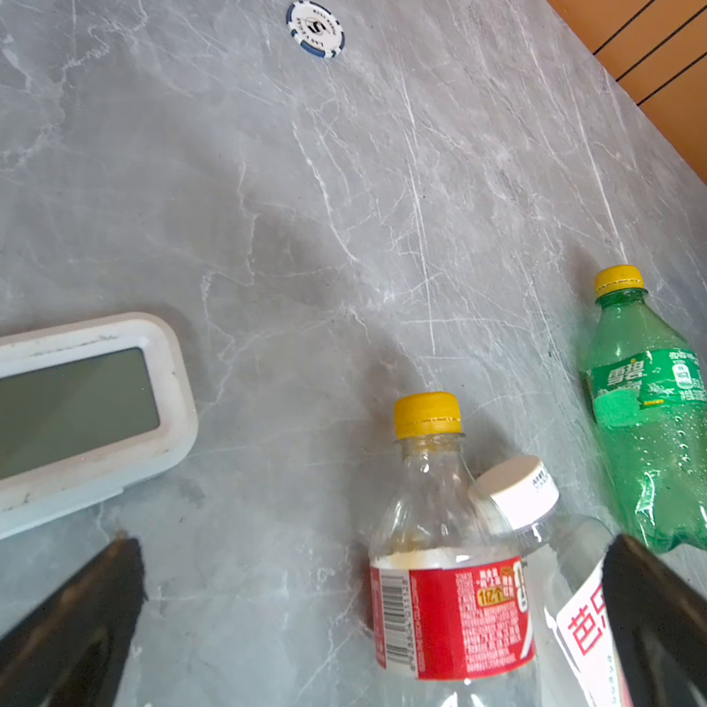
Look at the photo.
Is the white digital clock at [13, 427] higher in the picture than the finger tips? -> Yes
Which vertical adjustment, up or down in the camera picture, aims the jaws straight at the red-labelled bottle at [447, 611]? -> Down
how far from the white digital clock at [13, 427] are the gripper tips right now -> 12 cm
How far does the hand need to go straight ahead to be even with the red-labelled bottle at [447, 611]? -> 4 cm
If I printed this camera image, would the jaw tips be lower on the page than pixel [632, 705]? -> No
